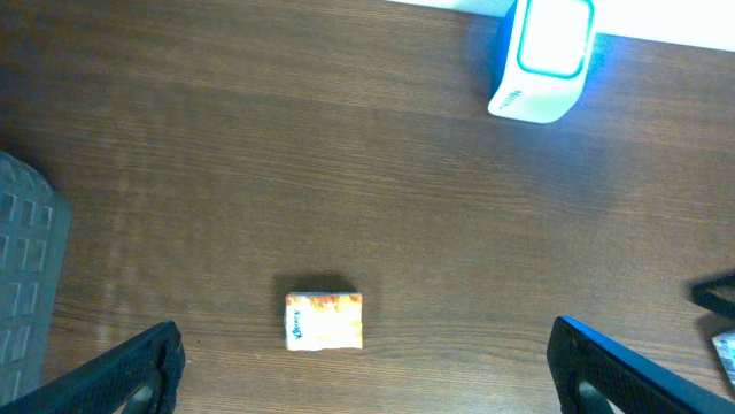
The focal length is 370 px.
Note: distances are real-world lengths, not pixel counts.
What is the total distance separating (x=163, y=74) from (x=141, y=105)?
44mm

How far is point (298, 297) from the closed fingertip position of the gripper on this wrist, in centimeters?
28.3

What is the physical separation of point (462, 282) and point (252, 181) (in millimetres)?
256

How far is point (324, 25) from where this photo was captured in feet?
1.50

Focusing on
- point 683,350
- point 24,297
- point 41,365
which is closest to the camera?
point 24,297

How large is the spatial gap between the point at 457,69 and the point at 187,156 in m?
0.34

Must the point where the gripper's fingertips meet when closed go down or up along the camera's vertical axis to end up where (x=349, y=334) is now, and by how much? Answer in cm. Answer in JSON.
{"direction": "down", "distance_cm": 8.7}

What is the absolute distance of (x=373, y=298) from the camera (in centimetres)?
39.7

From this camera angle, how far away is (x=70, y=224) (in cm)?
38.3

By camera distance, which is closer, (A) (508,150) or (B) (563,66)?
(B) (563,66)

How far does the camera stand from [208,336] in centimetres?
37.4

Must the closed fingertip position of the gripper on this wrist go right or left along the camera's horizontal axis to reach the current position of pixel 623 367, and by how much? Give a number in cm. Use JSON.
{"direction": "right", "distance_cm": 4.8}

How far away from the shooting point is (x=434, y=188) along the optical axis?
1.406 ft

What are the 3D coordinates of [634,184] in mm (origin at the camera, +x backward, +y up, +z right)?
(-454, 29, 325)

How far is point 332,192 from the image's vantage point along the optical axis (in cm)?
41.6

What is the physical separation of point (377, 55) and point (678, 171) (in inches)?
15.89

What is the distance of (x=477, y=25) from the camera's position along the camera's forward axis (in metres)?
0.48

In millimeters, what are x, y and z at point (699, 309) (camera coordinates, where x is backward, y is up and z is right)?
(-429, -118, 384)

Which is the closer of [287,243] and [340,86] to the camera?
[287,243]

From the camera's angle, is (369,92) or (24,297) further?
(369,92)

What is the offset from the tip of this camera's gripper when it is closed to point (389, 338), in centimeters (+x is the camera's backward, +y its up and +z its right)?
(-29.5, -10.3, 2.2)

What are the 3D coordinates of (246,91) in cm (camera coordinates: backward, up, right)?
(-43.1, 13.5, -14.3)

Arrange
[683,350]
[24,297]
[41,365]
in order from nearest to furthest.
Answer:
1. [24,297]
2. [41,365]
3. [683,350]

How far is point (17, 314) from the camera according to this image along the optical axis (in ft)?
1.02

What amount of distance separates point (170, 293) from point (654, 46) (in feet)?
2.20

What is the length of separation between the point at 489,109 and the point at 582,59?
0.11 metres

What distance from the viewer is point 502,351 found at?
399 mm
